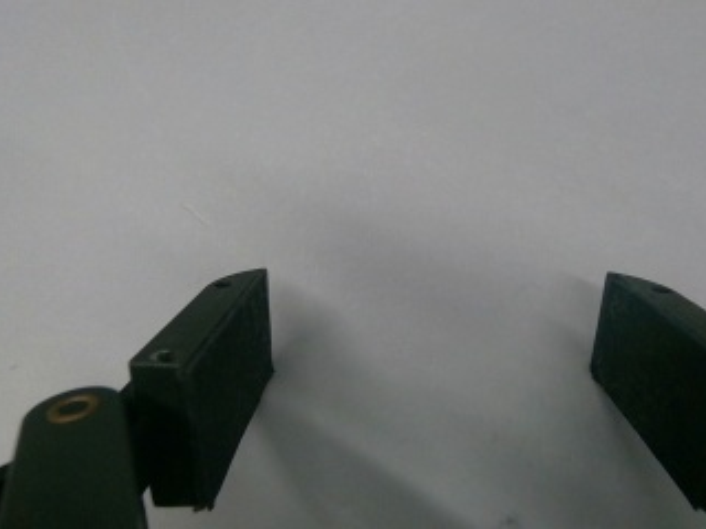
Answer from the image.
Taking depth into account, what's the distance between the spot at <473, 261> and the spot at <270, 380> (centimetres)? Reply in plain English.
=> Around 5.4 cm, point to point.
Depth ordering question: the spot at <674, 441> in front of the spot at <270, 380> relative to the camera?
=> yes
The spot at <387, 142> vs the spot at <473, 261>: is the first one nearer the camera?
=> no
